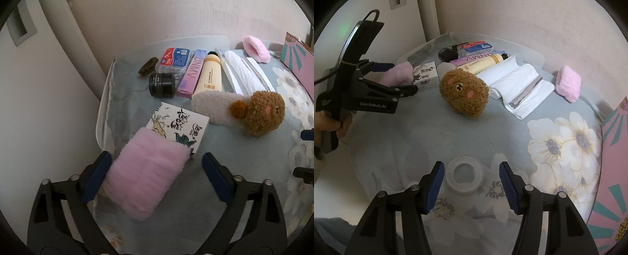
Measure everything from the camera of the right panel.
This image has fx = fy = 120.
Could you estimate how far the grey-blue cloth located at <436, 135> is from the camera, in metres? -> 0.148 metres
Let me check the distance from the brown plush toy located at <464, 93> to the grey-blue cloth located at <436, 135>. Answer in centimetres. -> 6.2 centimetres
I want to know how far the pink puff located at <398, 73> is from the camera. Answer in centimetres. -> 15.8 centimetres
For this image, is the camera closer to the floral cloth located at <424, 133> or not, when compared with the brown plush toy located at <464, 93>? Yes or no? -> no
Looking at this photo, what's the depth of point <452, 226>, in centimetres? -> 9.8 centimetres
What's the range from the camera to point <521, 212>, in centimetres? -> 6.1 centimetres
